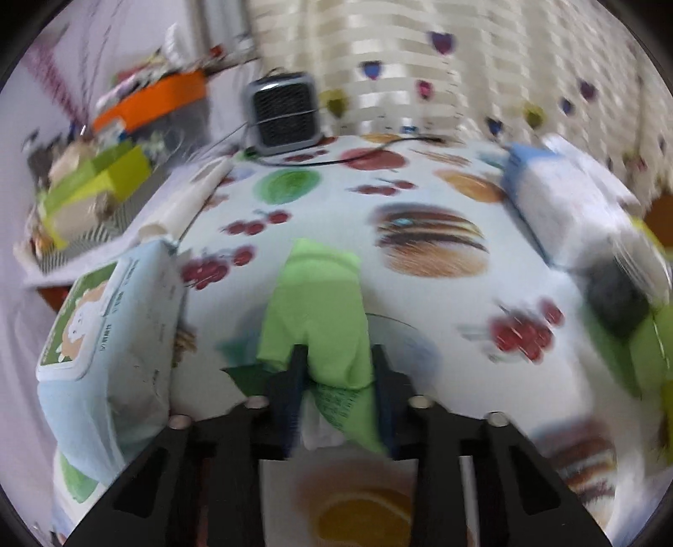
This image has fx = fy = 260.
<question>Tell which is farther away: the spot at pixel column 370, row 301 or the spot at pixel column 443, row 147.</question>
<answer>spot at pixel column 443, row 147</answer>
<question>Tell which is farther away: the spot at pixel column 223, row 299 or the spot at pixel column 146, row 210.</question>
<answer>spot at pixel column 146, row 210</answer>
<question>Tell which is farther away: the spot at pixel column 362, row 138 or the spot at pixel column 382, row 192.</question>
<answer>spot at pixel column 362, row 138</answer>
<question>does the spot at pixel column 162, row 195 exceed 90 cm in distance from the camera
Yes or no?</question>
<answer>no</answer>
